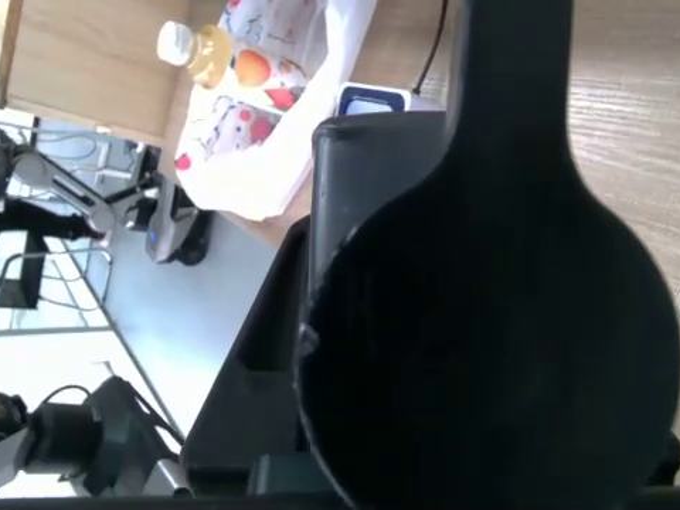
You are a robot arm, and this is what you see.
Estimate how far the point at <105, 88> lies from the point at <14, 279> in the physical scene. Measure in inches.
About 107.6 in.
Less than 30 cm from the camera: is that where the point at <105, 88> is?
No
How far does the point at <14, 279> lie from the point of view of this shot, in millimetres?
The camera is 2961 mm from the point at <14, 279>.
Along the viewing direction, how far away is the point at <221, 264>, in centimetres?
It's 209.5 cm away.
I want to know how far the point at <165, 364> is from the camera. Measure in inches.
Approximately 93.1 in.
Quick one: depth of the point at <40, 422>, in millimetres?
Approximately 544 mm.
